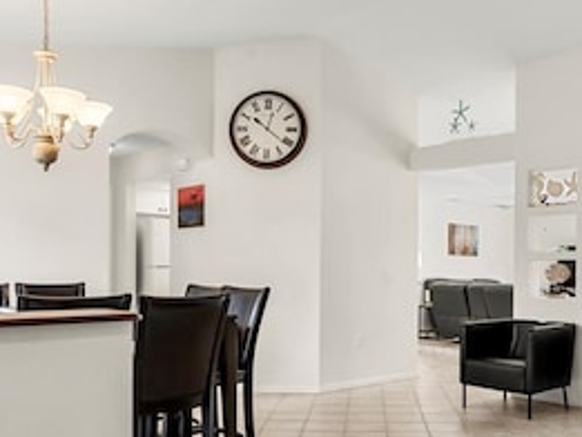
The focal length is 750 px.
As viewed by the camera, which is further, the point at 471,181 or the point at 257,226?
the point at 471,181

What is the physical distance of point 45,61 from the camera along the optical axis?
4730 mm

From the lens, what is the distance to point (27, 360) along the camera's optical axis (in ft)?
6.01

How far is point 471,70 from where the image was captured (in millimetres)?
6961

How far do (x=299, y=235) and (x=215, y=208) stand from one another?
0.87 m

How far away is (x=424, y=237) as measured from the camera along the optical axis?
12.4m

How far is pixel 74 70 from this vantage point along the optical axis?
6718mm

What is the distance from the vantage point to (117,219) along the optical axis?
9.16 metres

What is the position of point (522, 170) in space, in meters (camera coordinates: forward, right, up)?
(6.31, 2.00, 0.40)

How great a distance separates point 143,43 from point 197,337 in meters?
3.96

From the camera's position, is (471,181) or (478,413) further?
(471,181)

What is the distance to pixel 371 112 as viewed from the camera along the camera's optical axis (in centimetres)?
725

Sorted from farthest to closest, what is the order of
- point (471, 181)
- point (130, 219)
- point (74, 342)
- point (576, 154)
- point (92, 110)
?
point (471, 181), point (130, 219), point (576, 154), point (92, 110), point (74, 342)

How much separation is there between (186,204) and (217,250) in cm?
63

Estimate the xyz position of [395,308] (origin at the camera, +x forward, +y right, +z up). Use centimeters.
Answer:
(737, 106, -91)

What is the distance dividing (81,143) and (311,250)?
218 centimetres

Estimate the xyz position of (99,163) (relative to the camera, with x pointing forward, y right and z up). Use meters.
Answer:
(6.73, -1.65, 0.45)

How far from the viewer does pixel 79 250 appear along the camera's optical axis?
21.9 feet

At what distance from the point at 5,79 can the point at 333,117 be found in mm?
2762

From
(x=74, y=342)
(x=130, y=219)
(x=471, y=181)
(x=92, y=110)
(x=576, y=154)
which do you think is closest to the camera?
(x=74, y=342)

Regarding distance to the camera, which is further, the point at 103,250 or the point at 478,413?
the point at 103,250

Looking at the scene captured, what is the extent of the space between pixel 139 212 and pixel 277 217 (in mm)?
3651

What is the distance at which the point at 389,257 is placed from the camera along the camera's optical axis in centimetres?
732
